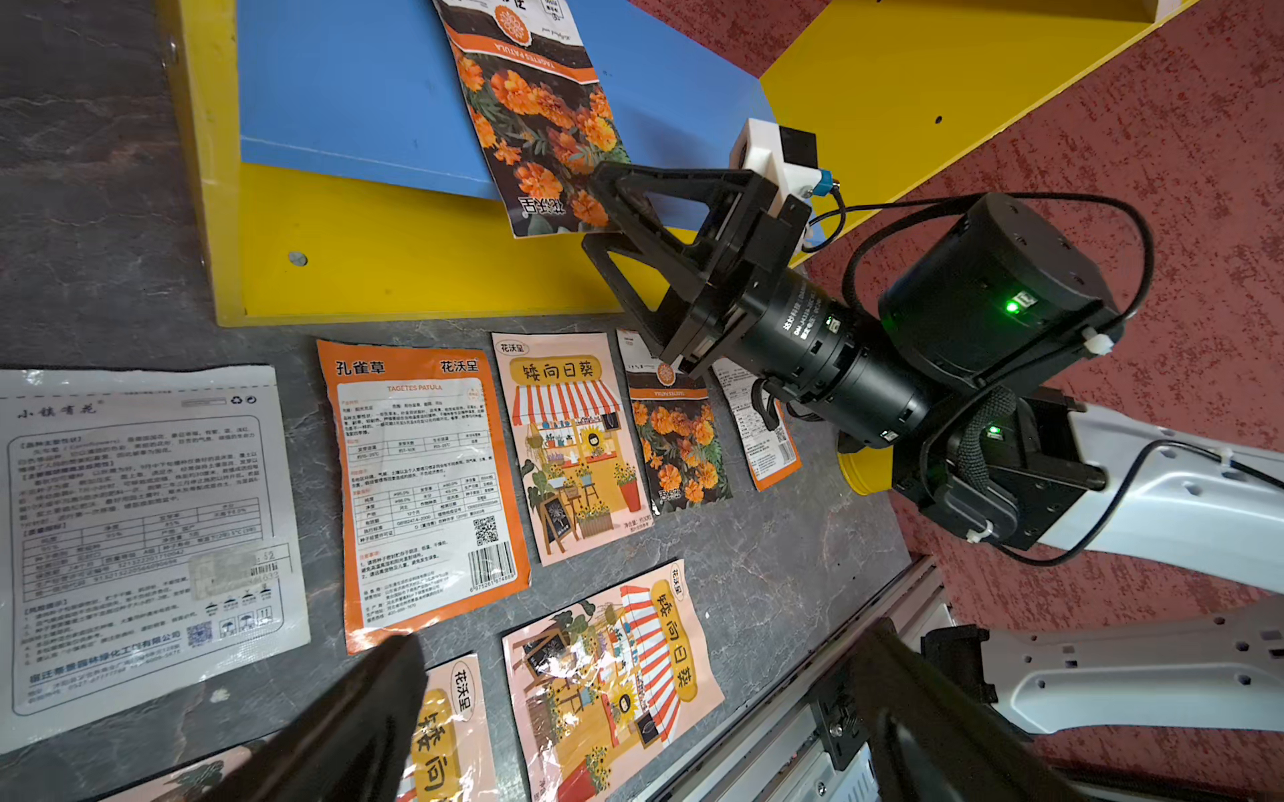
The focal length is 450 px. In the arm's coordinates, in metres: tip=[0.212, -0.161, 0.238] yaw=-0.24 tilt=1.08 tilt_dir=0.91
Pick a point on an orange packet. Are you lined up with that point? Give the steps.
Orange packet: at (435, 541)
Spot straight below the gripper: (391, 647)
Offset right in the picture ≈ 0.012 m
Offset up in the picture ≈ 0.055 m
Picture right, in the arm's axes = (cos(yaw), sin(yaw)) = (cos(-0.24), sin(-0.24)) = (0.971, -0.238)
Picture up, in the arm's axes = (-sin(yaw), cos(yaw)) = (0.238, 0.971)
Move = offset right * picture right + offset up * picture up = 0.012 * (0.971, -0.238) + 0.055 * (0.238, 0.971) = (0.025, 0.051) m
New position = tip + move = (0.212, -0.161) + (0.025, 0.051) = (0.237, -0.110) m
Length of the move = sqrt(0.025^2 + 0.051^2) = 0.057 m
Lined up (within 0.02 m)? 0.057 >= 0.02, so no
